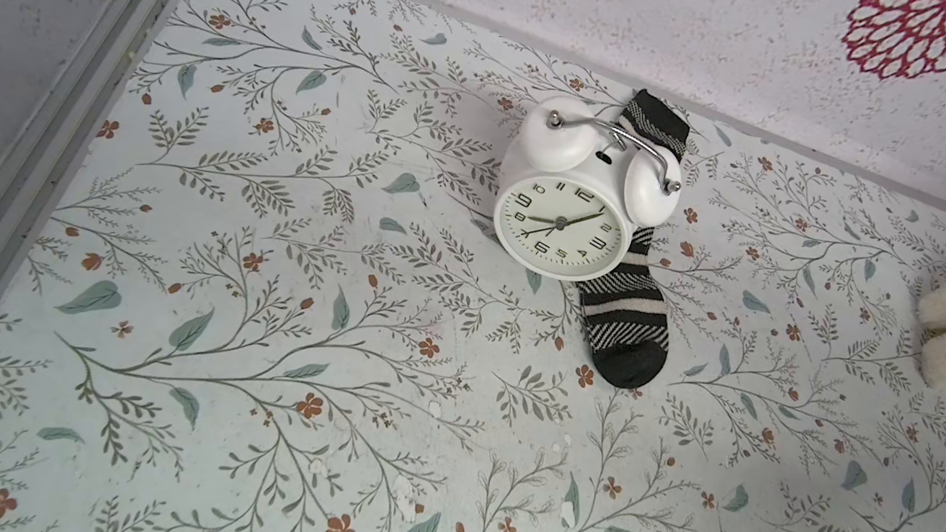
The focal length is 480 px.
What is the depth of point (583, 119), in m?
0.296
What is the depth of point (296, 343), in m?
0.329
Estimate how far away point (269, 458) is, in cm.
29.9
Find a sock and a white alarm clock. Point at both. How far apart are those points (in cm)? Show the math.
Sock: at (622, 296), depth ≈ 40.8 cm
White alarm clock: at (583, 188), depth ≈ 31.2 cm
Difference across the image ≈ 8.5 cm
Depth difference = 40.8 − 31.2 = 9.6 cm
Distance = √(difference across the image² + depth difference²) = √(8.5² + 9.6²) = 12.8 cm
